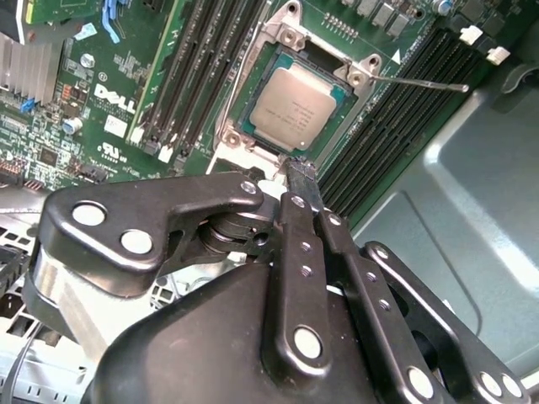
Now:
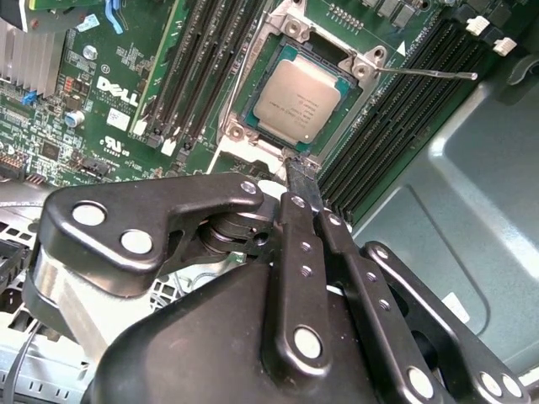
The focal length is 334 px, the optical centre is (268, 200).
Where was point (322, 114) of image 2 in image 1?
[318, 122]
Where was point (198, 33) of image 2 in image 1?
[194, 41]
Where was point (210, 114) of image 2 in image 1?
[207, 121]
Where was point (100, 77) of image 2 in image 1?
[98, 85]
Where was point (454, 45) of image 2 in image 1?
[448, 54]
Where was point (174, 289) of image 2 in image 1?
[172, 292]
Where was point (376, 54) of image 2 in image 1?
[371, 62]
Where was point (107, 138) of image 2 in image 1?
[104, 144]
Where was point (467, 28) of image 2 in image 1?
[461, 37]
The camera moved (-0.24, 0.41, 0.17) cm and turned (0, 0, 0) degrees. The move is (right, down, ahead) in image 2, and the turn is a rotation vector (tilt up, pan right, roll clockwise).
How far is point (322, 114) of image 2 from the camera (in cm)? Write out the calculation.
Match in image 1: (318, 122)
Lens distortion: small
With the camera's turn undone = (318, 122) rotated by (0, 0, 0) degrees = (318, 122)
Disparity in y = 122 - 114 = 8 px, too small to triangulate
Estimated depth: about 20.3 cm
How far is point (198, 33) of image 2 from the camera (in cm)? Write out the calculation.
Match in image 1: (194, 41)
Lens distortion: small
With the camera's turn undone = (194, 41) rotated by (0, 0, 0) degrees = (194, 41)
Disparity in y = 41 - 33 = 8 px, too small to triangulate
Estimated depth: about 18.4 cm
